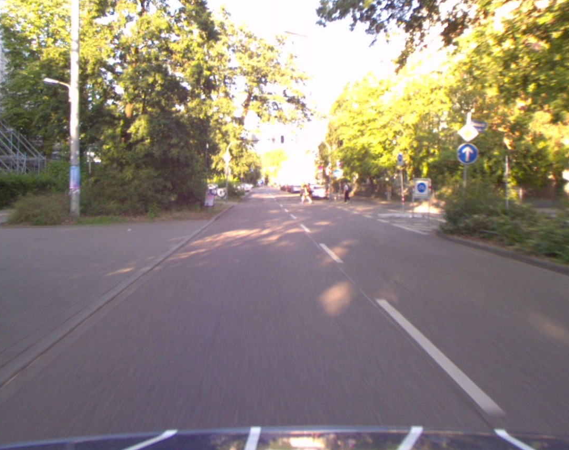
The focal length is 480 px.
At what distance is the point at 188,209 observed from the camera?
22.0 metres

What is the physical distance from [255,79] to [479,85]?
1406 inches

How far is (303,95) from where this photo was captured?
51.2m

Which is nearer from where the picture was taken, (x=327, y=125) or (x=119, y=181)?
(x=119, y=181)

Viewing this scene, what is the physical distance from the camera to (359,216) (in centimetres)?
2368

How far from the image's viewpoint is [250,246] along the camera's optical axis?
13134 mm

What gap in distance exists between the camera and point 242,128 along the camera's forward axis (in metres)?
50.6

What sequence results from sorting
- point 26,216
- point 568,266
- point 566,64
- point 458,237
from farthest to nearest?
point 26,216
point 458,237
point 566,64
point 568,266

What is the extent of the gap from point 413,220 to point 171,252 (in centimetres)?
1314

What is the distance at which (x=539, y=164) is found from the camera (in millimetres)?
28969

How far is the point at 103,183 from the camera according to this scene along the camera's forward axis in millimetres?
18529

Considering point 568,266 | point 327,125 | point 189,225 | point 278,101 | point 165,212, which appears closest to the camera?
point 568,266

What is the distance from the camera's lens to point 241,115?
5475 cm

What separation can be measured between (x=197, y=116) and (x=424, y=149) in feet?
56.0

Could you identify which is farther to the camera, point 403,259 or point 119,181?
point 119,181

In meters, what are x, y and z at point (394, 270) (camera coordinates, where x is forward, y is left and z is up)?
(9.16, -2.04, -0.82)

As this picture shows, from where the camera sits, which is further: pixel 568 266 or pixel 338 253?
pixel 338 253

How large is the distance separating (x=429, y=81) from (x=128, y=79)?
2055cm

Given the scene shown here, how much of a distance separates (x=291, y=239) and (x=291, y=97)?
41522mm

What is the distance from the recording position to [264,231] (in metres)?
16.4

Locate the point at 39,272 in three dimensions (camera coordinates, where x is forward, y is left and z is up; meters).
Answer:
(8.73, 4.58, -0.87)

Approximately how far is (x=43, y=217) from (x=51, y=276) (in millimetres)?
8687

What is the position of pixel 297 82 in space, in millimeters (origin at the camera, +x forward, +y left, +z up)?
(49493, -1322, 15025)
